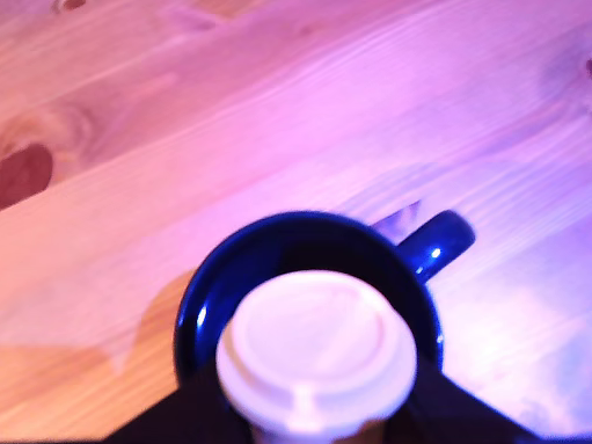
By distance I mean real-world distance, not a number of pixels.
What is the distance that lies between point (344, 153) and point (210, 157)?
70mm

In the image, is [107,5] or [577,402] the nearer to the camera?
[577,402]

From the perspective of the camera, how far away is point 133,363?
9.77 inches

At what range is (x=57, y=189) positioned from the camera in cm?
26.9

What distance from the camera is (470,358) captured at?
25.0 centimetres

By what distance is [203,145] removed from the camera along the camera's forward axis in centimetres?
27.6

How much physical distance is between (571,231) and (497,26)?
12.0 centimetres

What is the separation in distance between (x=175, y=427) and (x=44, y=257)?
0.20 metres

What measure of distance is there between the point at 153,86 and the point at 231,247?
15.4 cm

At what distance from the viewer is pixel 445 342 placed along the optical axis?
252 millimetres

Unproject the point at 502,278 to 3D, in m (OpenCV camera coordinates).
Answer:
(0.101, 0.028, 0.260)

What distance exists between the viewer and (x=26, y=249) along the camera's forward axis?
0.26m

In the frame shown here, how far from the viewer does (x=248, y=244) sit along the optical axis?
0.17 metres

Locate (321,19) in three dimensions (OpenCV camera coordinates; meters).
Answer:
(0.014, -0.114, 0.296)

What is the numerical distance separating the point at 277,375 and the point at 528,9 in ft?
0.96

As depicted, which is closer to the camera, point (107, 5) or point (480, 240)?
point (480, 240)

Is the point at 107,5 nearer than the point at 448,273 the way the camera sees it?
No

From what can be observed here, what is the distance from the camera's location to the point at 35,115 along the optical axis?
0.917 ft

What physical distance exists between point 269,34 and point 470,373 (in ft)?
0.67

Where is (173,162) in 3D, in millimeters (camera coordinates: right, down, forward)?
(-64, -31, 273)

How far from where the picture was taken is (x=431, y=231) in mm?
180
